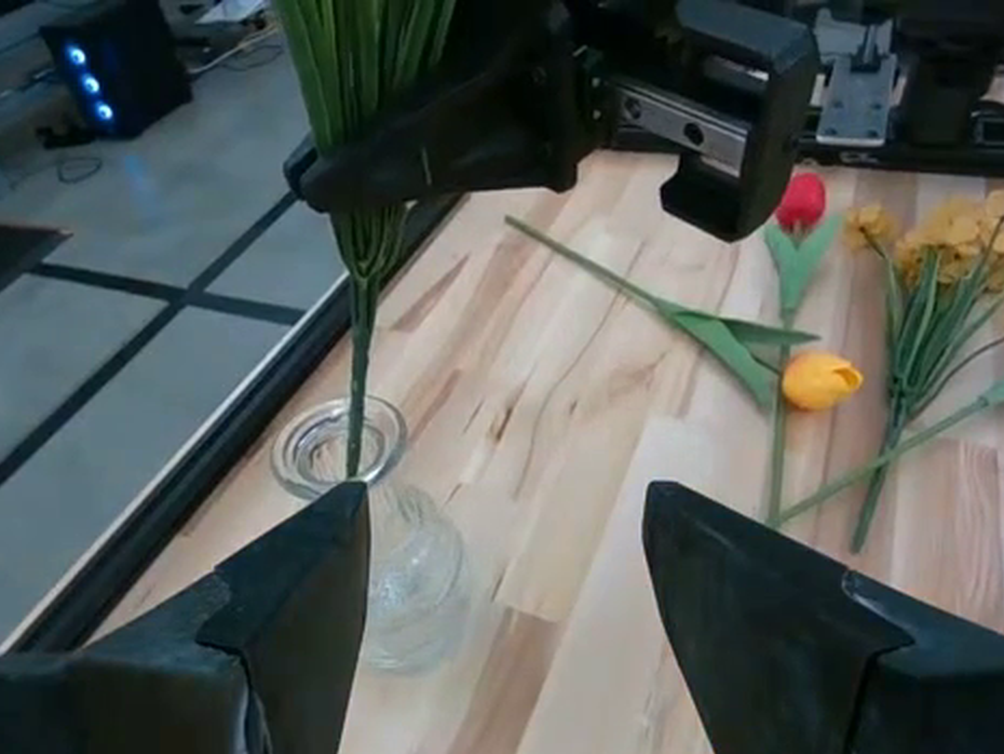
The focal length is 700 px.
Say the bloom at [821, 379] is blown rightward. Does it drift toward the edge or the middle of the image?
The edge
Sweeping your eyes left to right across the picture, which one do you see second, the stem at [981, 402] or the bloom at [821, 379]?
The stem
